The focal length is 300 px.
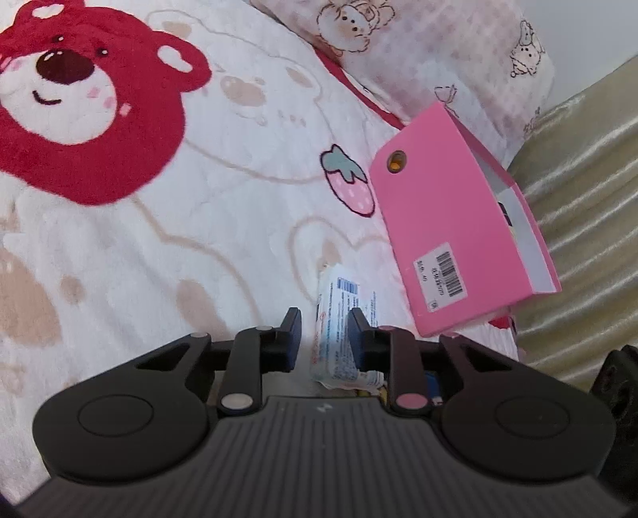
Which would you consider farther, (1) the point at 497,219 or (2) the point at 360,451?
(1) the point at 497,219

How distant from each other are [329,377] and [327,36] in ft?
1.426

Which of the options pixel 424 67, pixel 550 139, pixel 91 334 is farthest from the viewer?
pixel 550 139

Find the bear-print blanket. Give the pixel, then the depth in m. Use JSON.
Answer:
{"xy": [160, 239], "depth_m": 0.138}

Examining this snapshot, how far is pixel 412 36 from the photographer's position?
0.372 metres

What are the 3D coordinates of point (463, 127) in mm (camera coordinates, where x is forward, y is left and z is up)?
(290, -160, 133)

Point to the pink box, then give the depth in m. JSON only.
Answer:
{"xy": [455, 239], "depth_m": 0.226}

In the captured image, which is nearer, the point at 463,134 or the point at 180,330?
the point at 180,330

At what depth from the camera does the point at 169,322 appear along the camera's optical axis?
0.122 metres

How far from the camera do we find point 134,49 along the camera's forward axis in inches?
6.62

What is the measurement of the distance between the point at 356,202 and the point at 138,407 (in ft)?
0.807

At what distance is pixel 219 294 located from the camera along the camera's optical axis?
0.485 ft

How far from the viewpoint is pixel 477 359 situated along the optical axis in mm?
79

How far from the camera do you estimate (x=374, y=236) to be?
26.7 cm

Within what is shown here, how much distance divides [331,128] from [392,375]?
27.9 centimetres

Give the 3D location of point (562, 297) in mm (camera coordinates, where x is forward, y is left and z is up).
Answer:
(555, -601, -130)

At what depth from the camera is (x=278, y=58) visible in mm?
299

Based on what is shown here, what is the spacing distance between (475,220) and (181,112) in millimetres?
237

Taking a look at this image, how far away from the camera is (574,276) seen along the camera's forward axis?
0.545 meters
